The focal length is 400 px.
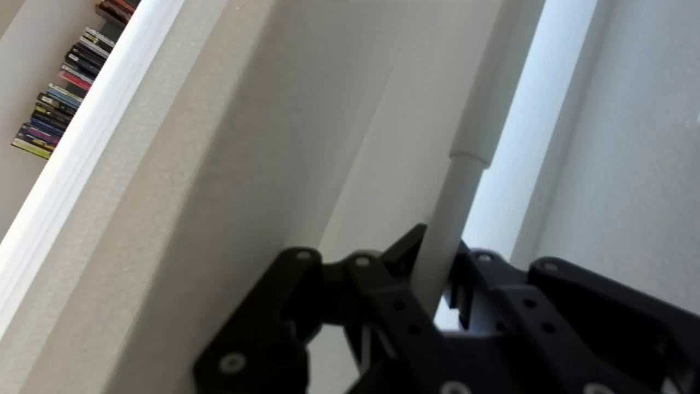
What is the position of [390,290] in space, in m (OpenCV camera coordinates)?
(0.010, 0.024, 0.106)

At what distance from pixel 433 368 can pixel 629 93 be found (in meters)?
0.234

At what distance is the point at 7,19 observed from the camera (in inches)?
77.54

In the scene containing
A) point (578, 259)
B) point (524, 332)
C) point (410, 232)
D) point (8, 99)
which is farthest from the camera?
point (8, 99)

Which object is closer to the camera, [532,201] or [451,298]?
[451,298]

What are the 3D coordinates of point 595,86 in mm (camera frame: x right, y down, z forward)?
(151, -69, 250)

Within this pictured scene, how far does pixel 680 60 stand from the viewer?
0.725 feet

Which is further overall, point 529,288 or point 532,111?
point 532,111

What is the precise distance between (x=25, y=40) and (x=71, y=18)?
241mm

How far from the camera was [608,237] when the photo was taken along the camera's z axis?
8.28 inches

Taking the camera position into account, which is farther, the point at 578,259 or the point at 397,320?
the point at 578,259

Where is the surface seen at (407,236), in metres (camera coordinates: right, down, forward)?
(0.019, 0.014, 0.145)

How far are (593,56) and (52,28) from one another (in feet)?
8.534

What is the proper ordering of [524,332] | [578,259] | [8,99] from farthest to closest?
[8,99] → [578,259] → [524,332]

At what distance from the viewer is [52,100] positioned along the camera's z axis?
205.0 cm

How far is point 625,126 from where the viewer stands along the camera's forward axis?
0.227 metres

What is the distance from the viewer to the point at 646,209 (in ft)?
0.668

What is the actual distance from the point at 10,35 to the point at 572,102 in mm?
2627

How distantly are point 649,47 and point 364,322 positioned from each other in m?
0.246

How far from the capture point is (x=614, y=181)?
8.65 inches

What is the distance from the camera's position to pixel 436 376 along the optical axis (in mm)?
73

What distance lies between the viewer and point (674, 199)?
198mm
